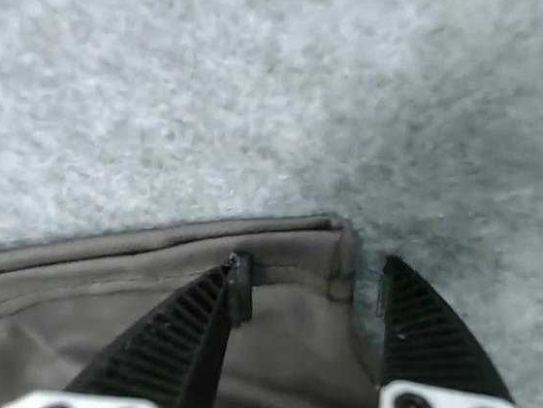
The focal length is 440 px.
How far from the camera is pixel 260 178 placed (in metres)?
0.108

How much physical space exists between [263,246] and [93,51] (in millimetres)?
61

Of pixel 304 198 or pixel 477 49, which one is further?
pixel 304 198

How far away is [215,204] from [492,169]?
0.066 metres

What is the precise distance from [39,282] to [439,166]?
122mm

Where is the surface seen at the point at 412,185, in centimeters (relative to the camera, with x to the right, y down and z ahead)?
(3.2, -0.4, 10.2)

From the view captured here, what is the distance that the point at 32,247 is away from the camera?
5.37 inches

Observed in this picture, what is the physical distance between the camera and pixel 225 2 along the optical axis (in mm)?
84

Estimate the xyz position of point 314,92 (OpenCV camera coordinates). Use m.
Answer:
(0.009, -0.023, 0.092)

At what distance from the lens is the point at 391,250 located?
115 mm

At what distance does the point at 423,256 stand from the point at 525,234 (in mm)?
24

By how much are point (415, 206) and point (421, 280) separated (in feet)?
0.061

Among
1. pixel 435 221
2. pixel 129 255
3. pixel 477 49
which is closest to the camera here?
pixel 477 49

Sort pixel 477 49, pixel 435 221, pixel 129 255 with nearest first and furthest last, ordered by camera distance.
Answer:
pixel 477 49
pixel 435 221
pixel 129 255

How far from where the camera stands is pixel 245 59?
0.090 meters

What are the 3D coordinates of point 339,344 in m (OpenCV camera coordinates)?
(0.020, 0.041, 0.132)

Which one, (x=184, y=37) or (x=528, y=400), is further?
(x=528, y=400)

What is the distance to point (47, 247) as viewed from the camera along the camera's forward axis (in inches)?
5.29

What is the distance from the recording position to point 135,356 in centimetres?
8.8

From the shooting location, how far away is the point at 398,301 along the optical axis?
0.105 m

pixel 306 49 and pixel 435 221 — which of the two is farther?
pixel 435 221

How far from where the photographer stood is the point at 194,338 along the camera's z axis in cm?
9.5

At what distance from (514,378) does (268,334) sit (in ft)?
0.258
